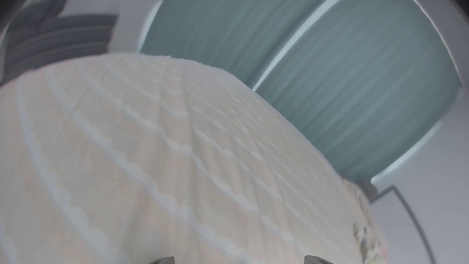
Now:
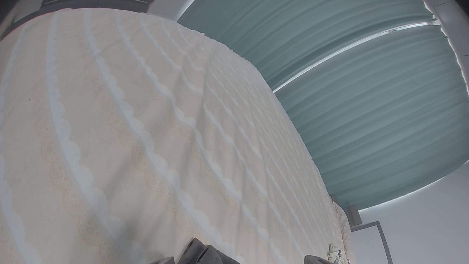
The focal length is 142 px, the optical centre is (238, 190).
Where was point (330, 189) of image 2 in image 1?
[337, 167]
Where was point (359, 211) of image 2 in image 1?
[371, 181]
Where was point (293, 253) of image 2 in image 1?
[321, 246]
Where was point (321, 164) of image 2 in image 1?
[321, 146]
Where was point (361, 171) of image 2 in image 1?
[362, 141]
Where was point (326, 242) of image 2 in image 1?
[350, 223]
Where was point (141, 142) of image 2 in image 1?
[144, 186]
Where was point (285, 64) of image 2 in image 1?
[257, 60]
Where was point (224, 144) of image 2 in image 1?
[225, 161]
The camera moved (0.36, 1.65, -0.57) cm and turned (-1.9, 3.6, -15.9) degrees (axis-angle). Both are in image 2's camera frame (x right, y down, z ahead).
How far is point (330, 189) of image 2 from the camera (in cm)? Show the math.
Match in image 1: (337, 167)
Lens distortion: too large to triangulate
Depth: about 162.2 cm
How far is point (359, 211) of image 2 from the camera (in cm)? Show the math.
Match in image 1: (371, 181)
Lens distortion: too large to triangulate
Depth: about 153.0 cm
